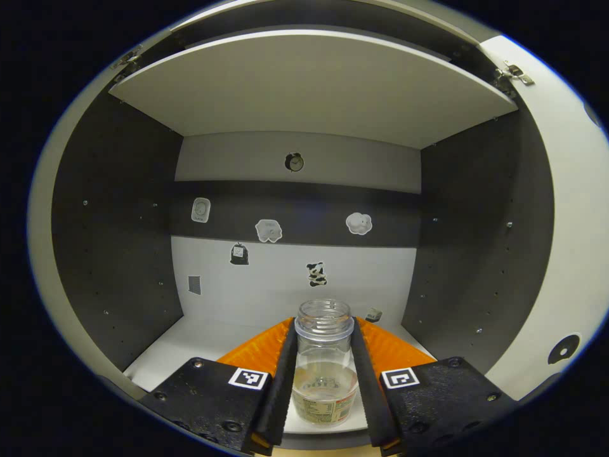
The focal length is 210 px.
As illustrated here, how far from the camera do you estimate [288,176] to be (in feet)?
1.037

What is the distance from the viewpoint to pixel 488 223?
16.5cm

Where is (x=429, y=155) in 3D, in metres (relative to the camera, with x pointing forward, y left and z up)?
(0.289, -0.217, 0.149)

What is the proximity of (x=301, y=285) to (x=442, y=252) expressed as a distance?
0.241 m

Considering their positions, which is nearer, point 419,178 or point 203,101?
point 203,101

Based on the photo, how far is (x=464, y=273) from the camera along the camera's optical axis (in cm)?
20.0

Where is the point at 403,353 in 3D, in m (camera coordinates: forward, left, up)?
(0.081, -0.052, -0.079)

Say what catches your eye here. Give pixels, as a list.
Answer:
- cabinet (110, 254)

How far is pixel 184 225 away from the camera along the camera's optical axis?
0.328m

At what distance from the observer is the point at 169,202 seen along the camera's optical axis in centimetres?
31.6

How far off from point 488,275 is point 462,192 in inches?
5.29

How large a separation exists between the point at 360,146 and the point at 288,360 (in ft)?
1.122

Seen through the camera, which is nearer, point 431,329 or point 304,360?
point 304,360

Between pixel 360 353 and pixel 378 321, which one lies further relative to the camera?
pixel 378 321

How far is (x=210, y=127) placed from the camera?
0.289m

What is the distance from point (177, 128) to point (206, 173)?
0.121 metres

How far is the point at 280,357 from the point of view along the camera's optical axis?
0.089 metres

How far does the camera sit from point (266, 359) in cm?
8.5
